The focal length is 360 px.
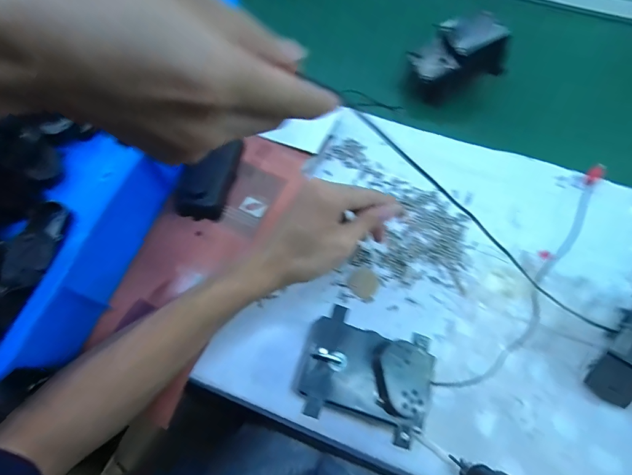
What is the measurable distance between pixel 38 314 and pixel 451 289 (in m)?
0.34

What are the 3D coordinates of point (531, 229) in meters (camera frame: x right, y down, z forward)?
(0.225, -0.008, 0.376)

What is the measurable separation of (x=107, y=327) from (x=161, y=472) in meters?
0.57

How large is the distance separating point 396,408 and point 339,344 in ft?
0.20

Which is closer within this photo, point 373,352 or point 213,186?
point 373,352

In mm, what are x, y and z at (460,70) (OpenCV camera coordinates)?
(173, -201, 433)

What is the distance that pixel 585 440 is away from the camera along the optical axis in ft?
0.95

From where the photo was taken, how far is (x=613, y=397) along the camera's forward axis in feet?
0.96

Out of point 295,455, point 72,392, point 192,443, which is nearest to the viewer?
point 72,392

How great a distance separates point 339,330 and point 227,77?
0.21m

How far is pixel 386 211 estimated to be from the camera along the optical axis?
0.30 m

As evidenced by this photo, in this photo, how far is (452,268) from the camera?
356 millimetres

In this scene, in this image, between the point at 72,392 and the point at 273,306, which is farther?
the point at 273,306

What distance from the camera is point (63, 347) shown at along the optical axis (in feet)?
0.97

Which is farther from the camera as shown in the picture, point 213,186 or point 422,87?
point 422,87

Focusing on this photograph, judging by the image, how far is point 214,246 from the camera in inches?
14.62

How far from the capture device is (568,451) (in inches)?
11.38

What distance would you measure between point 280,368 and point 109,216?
193mm

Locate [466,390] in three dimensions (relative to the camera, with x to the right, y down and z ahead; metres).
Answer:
(0.126, 0.128, 0.302)

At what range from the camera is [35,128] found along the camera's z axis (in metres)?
0.38

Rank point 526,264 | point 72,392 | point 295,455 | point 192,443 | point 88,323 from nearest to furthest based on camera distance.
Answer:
1. point 72,392
2. point 88,323
3. point 526,264
4. point 295,455
5. point 192,443

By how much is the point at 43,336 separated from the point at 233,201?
0.20 m

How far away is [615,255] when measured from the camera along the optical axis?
362 millimetres
